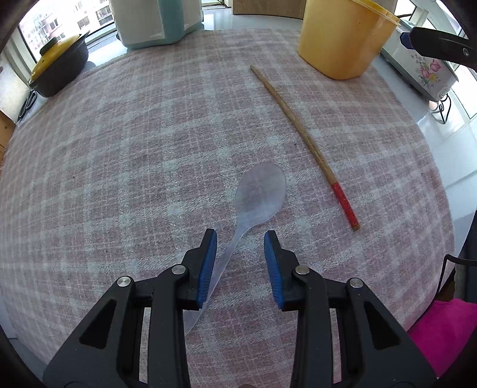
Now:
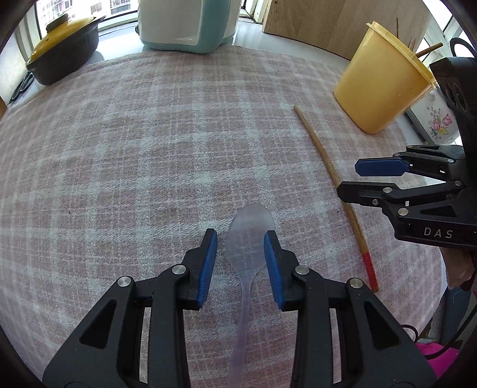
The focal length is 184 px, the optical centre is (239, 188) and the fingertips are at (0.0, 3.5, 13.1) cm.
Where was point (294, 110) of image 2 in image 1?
[250, 69]
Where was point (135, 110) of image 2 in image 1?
[120, 96]
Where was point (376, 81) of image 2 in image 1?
[331, 28]
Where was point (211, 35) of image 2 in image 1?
[174, 26]
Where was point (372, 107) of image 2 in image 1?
[333, 53]
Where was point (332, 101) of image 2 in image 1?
[295, 57]
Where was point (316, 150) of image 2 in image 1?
[271, 96]
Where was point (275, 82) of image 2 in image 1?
[234, 51]
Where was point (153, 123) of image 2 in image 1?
[133, 101]
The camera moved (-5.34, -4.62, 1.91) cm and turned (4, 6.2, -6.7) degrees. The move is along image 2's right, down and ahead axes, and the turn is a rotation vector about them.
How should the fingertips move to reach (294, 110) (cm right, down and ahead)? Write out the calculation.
In image 1: (250, 69)
Lens distortion: noticeable, but triangulation still works here
Without the rotation = (250, 69) rotated by (-4, -6.2, 6.7) degrees = (243, 88)
Shift in x = 243 - 294 = -51 px
Pixels from centre = 243 - 239 = 4 px
Depth = (focal length · move right - pixels from centre · move ahead) / shift = (184 · (-5.34) - 4 · 1.91) / (-51) = (-982.56 - 7.64) / (-51) = -990.2 / (-51) = 19.4 cm
Right of the camera ≈ 6.5 cm
Down from the camera ≈ -9.1 cm
From the fingertips = (right, down, depth) - fingertips = (6.5, -9.1, 19.4) - (0.0, 3.5, 13.1) = (6.5, -12.6, 6.3) cm
If I closed now, would that point be between the fingertips? no
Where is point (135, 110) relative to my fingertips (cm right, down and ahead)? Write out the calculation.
In image 1: (120, 96)
Lens distortion: too large to triangulate
Estimated depth ≈ 15.4 cm
Right of the camera ≈ -10.5 cm
Down from the camera ≈ -7.9 cm
From the fingertips = (right, down, depth) - fingertips = (-10.5, -7.9, 15.4) - (0.0, 3.5, 13.1) = (-10.5, -11.4, 2.3) cm
If I closed now, would that point be between the fingertips? no
